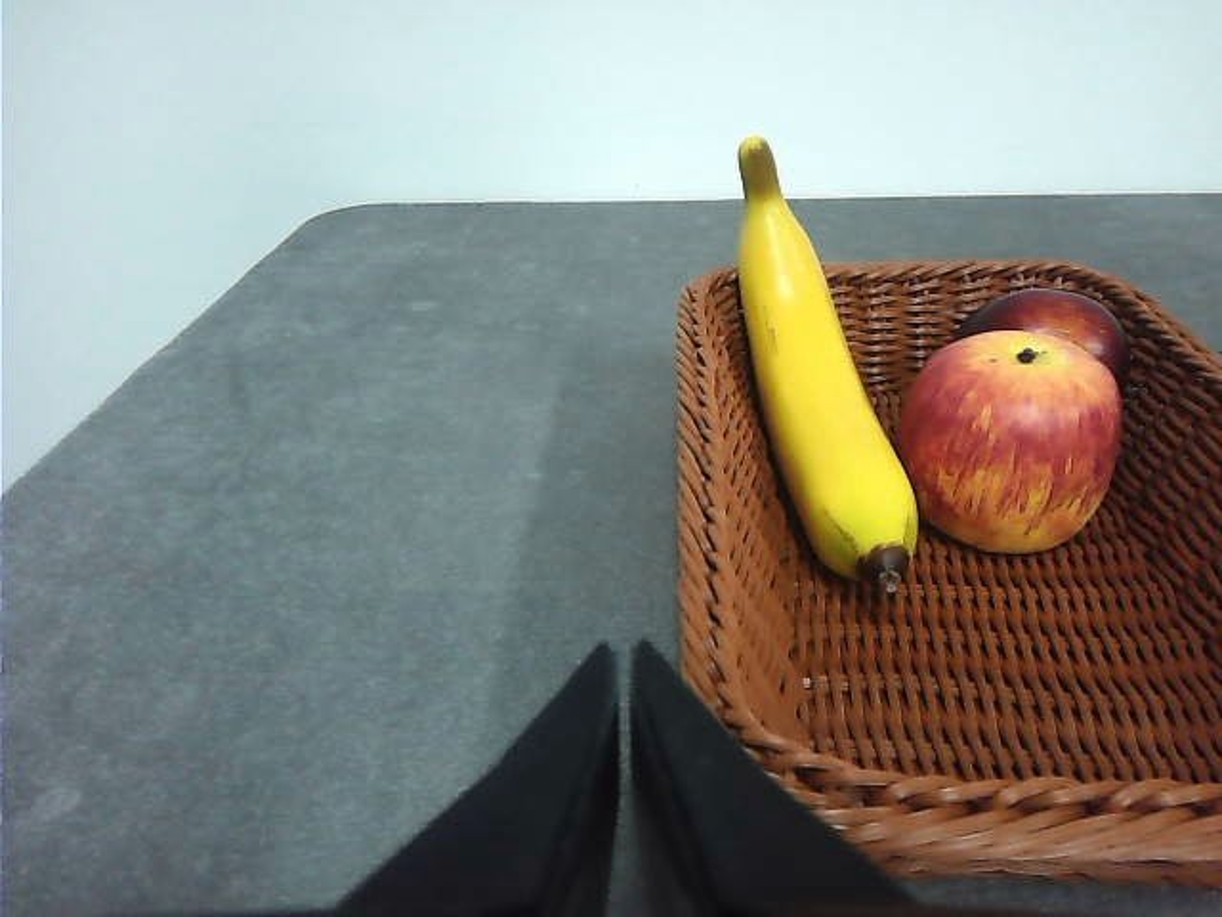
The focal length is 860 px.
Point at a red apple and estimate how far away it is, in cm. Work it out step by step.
Pixel: (1012, 411)
Endpoints: (1010, 331), (1010, 551)
Apparent size = 551 - 331 = 220 px
Actual size ≈ 7.5 cm
Distance = focal length * actual size / apparent size = 860 * 7.5 / 220 = 29.3 cm
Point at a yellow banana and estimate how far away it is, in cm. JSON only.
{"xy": [846, 482], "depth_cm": 27.5}
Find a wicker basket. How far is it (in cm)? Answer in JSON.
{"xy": [1012, 715], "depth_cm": 24.8}
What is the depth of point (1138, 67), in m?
0.646
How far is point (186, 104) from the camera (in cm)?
67.5
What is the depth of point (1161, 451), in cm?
31.5
